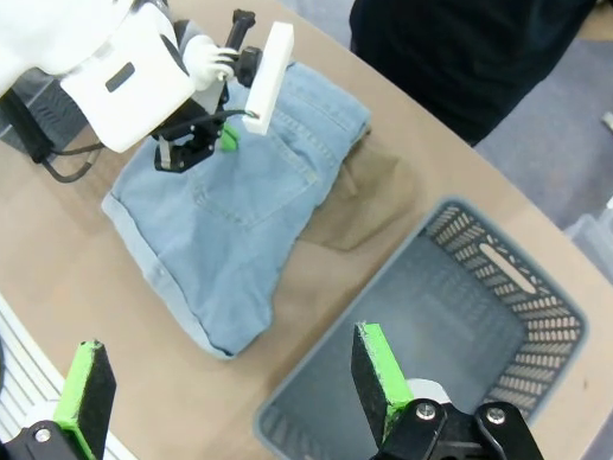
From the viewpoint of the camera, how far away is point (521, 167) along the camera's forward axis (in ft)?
4.37

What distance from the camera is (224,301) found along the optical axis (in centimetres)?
45.6

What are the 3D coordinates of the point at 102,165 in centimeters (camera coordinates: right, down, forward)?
(-27.1, -8.6, 52.6)

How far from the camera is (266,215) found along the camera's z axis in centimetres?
46.2

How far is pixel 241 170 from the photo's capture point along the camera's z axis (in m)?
0.46

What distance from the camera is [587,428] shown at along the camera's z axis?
0.41 metres

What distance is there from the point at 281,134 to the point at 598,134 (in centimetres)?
143.4

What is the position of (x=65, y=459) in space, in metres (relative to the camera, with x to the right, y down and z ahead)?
(-0.050, 0.047, 0.071)

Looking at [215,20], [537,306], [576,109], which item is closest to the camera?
[537,306]

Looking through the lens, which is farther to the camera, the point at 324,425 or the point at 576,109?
the point at 576,109

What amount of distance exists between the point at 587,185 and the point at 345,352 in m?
1.27

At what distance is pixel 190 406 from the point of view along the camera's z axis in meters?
0.48

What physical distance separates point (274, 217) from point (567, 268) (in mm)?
372

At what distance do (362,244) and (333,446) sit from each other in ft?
0.78

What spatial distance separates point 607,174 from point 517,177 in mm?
374

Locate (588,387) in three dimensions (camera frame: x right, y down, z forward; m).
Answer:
(0.347, 0.194, 0.427)

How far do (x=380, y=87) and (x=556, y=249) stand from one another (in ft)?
1.04

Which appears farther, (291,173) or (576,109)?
(576,109)

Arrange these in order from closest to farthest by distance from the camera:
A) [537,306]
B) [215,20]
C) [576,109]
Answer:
[537,306], [215,20], [576,109]

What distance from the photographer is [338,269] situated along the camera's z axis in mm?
499

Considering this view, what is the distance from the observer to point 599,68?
1399 millimetres

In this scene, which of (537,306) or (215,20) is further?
(215,20)

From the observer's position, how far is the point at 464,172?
51.9cm
